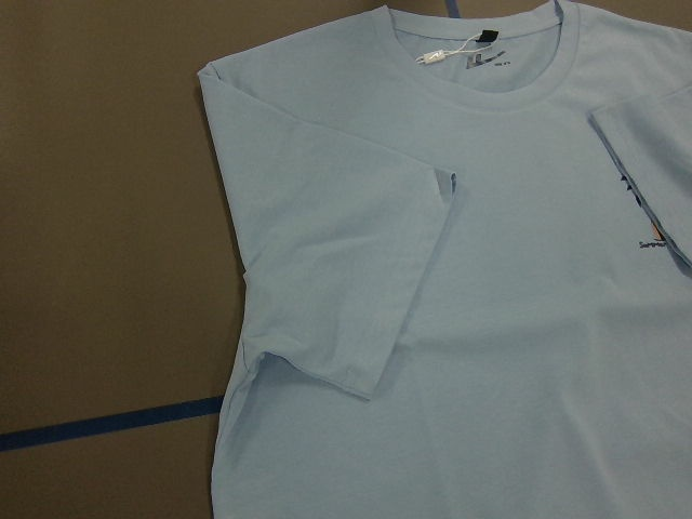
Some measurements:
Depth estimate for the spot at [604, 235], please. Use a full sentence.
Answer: From the viewpoint of this photo, the spot at [604, 235] is 15.4 inches away.
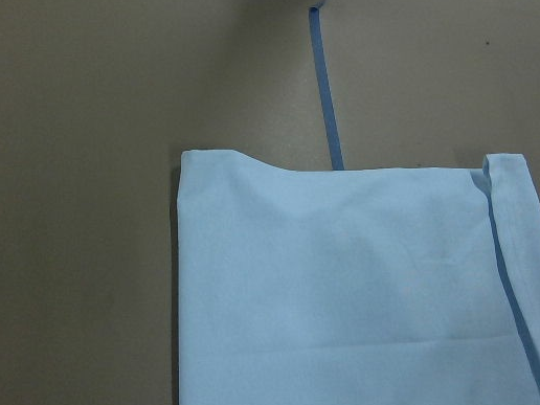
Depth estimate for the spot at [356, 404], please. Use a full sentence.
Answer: From the viewpoint of this photo, the spot at [356, 404] is 12.9 inches away.
